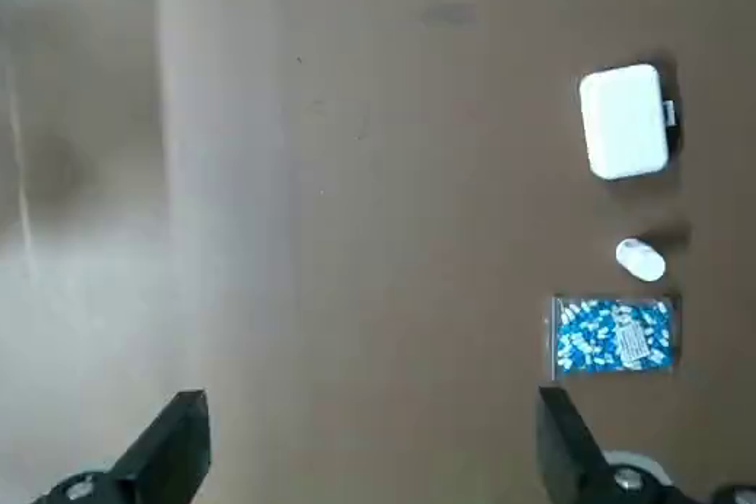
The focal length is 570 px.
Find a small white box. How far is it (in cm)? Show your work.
Pixel: (621, 99)
Endpoints: (617, 68), (631, 175)
Span in the image = √((631 - 617)² + (175 - 68)²) = 108 px
Physical span ≈ 10.8 cm
Depth = focal length · physical span / span in the image = 570 · 10.8 / 108 = 57.0 cm
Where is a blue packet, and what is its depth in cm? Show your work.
Pixel: (602, 335)
Endpoints: (554, 337), (676, 337)
Span in the image = 676 - 554 = 122 px
Physical span ≈ 13.6 cm
Depth = focal length · physical span / span in the image = 570 · 13.6 / 122 = 63.5 cm
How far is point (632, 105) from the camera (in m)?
0.56
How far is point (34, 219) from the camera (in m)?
0.62
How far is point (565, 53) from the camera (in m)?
0.58
